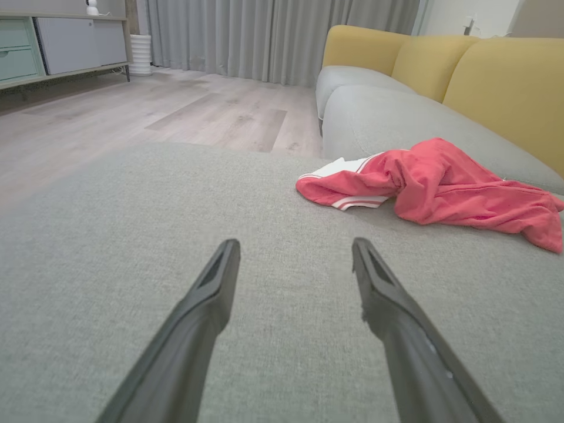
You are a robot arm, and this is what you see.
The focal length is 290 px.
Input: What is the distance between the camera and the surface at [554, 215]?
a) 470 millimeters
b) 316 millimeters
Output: b
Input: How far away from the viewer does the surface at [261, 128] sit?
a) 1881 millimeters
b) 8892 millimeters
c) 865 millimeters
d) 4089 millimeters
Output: a
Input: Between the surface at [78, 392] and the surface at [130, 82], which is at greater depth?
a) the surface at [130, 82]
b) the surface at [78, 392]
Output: a
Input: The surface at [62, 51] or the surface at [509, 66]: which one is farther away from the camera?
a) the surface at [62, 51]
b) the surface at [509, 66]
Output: a
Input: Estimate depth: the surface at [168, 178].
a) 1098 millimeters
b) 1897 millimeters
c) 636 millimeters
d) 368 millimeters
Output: d
